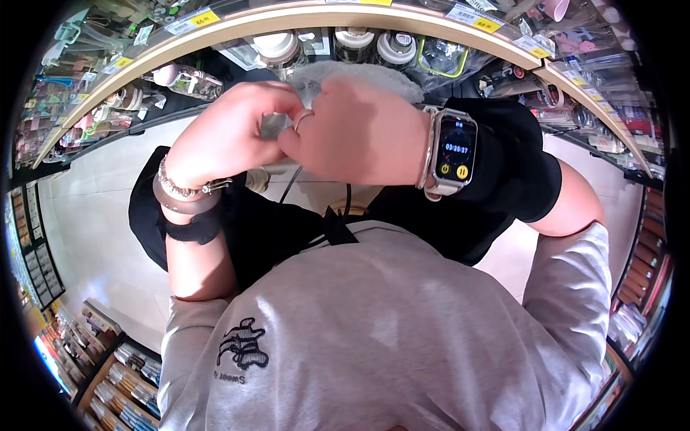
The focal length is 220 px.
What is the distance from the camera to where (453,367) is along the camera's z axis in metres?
0.108

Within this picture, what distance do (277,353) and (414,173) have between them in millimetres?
158

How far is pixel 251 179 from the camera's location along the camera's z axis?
0.605 meters

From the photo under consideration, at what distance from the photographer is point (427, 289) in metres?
0.150

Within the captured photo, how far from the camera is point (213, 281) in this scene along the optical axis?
209mm

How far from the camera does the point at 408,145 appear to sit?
12.7cm

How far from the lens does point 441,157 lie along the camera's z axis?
4.69 inches

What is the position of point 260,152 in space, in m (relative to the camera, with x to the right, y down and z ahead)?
(-0.064, -0.048, 0.156)

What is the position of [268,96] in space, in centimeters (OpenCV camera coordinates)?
(-5.7, -8.9, 14.2)

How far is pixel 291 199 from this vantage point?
0.686m

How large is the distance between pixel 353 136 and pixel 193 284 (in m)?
0.210

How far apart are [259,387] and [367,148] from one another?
0.181 meters

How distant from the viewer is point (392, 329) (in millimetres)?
150

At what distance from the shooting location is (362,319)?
15.4 centimetres

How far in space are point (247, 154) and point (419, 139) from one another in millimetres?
118

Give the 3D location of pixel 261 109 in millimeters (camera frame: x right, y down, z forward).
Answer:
(-61, -77, 141)
